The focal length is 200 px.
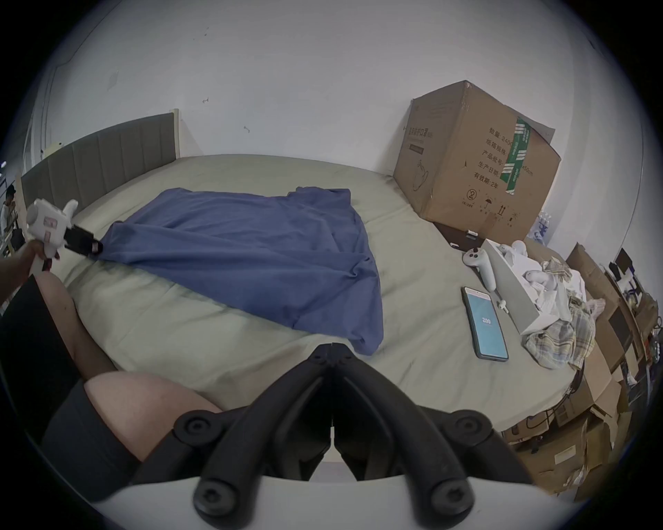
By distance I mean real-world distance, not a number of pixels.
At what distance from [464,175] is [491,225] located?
24.1 centimetres

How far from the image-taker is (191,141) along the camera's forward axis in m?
0.961

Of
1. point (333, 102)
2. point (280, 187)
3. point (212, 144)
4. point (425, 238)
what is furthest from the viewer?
point (212, 144)

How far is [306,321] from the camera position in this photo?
0.778 feet

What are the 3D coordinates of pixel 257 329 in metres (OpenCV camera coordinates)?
(-0.091, 0.079, 0.224)

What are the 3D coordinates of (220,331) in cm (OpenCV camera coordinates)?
(-13.7, 8.2, 20.9)

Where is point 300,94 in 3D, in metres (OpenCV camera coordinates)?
(-0.173, -0.956, 0.813)

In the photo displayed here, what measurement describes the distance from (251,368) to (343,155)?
3.773 ft

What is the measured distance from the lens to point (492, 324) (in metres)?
0.278

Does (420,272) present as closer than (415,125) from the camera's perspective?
Yes

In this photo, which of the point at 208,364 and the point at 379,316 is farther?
the point at 379,316

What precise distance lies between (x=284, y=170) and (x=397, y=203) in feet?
1.605

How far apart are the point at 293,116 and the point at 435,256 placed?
106.6 centimetres

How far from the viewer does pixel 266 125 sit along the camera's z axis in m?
0.934

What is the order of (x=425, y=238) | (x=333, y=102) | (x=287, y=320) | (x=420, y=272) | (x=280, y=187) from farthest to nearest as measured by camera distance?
(x=333, y=102) > (x=280, y=187) > (x=425, y=238) > (x=420, y=272) > (x=287, y=320)

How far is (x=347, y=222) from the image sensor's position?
433 mm

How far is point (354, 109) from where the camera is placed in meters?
0.859

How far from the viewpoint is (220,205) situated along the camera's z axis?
42.4 cm

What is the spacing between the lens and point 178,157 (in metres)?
1.003

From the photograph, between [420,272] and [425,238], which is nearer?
[420,272]

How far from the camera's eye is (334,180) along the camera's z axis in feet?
2.432

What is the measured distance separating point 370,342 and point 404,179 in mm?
851

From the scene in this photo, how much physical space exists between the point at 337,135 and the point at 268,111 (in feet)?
1.440
